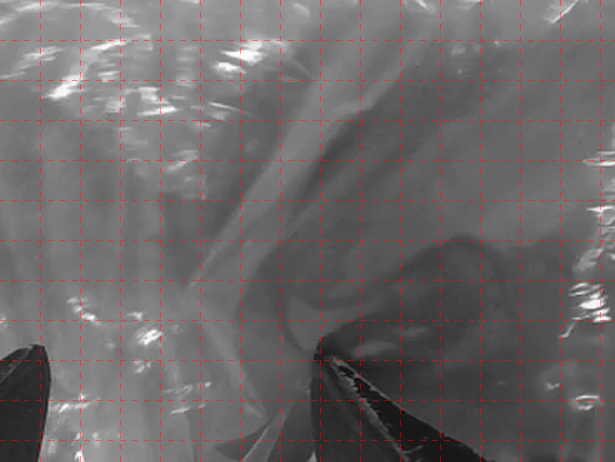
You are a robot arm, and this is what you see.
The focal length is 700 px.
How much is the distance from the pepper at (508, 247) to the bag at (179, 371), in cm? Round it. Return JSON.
{"answer_cm": 8}

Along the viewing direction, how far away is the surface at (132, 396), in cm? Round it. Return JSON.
{"answer_cm": 18}

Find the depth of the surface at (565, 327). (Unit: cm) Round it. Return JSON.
{"answer_cm": 15}

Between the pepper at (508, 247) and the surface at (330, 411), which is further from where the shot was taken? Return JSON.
{"answer": "pepper at (508, 247)"}

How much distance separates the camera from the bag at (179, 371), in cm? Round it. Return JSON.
{"answer_cm": 17}

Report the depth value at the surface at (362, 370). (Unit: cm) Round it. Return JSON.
{"answer_cm": 15}

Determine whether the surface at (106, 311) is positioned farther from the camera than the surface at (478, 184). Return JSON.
{"answer": true}

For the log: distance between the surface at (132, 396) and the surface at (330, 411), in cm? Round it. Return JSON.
{"answer_cm": 7}

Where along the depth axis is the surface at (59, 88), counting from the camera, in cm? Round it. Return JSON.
{"answer_cm": 16}

